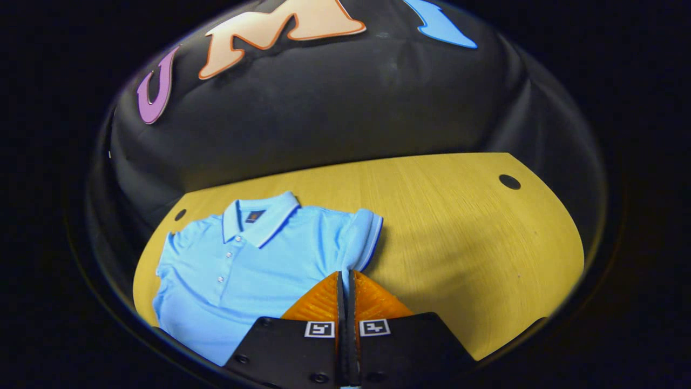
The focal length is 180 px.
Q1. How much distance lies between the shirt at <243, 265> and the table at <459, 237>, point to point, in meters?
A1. 0.284

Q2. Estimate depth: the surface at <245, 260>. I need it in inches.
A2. 8.0

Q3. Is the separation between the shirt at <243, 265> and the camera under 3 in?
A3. No.

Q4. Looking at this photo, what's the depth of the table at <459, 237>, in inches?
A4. 6.5

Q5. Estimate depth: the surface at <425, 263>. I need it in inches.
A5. 6.0

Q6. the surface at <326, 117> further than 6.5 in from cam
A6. Yes.

